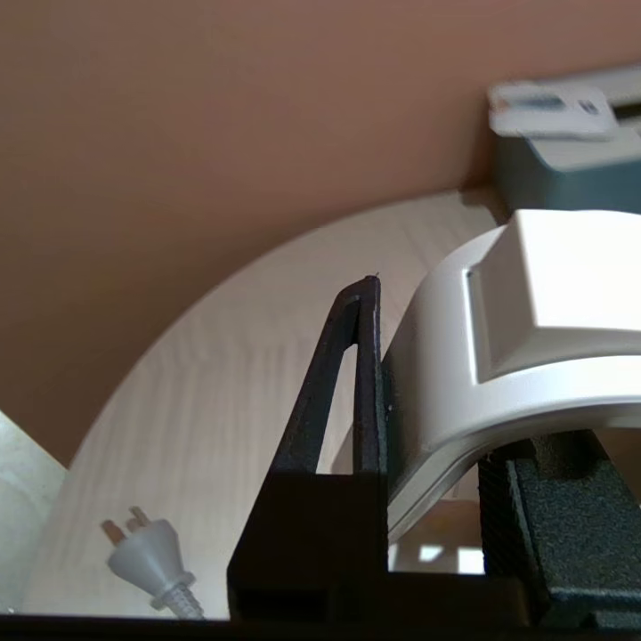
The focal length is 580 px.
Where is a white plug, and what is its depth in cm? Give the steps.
Location: (147, 555)
Opposite edges: (123, 580), (182, 556)
Apparent size = √((182 - 123)² + (580 - 556)²) = 64 px
Physical size ≈ 3.4 cm
Depth = focal length × physical size / apparent size = 580 × 3.4 / 64 = 30.8 cm
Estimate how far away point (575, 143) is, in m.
0.428
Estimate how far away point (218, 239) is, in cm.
51.5
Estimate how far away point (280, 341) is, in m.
0.436
